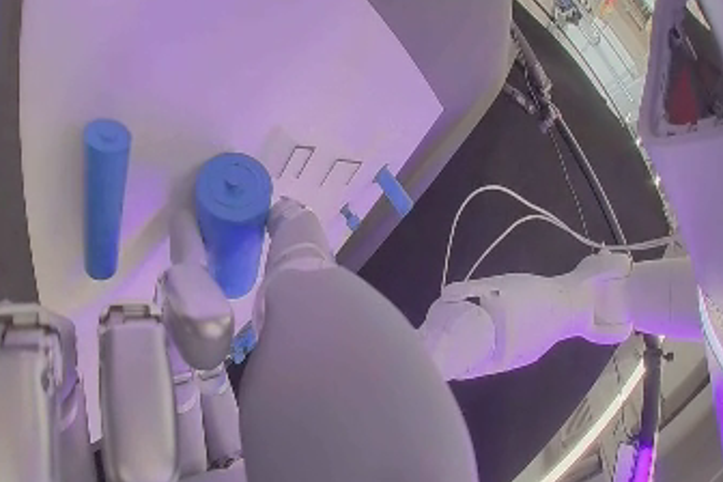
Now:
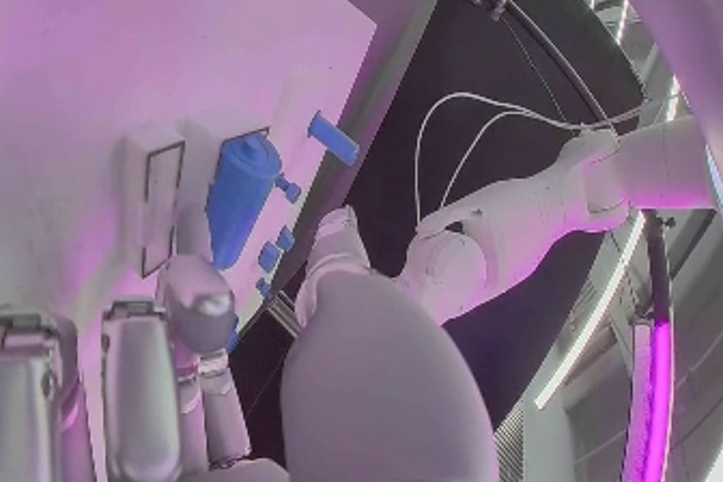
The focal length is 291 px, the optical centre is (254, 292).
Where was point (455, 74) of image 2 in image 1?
[498, 169]
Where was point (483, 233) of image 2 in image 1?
[497, 311]
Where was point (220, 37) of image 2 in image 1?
[349, 87]
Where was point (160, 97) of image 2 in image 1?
[306, 112]
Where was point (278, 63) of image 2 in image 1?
[373, 118]
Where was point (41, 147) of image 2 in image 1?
[240, 107]
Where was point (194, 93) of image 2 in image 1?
[323, 119]
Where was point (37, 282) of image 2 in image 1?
[189, 201]
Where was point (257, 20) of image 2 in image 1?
[372, 83]
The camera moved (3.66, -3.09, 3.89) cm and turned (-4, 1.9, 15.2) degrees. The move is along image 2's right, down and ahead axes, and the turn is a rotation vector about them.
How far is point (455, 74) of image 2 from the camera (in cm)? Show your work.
Match in image 1: (498, 169)
Lens distortion: too large to triangulate
Estimated depth: about 50.2 cm
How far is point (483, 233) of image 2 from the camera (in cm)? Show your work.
Match in image 1: (497, 311)
Lens distortion: too large to triangulate
Estimated depth: about 29.0 cm
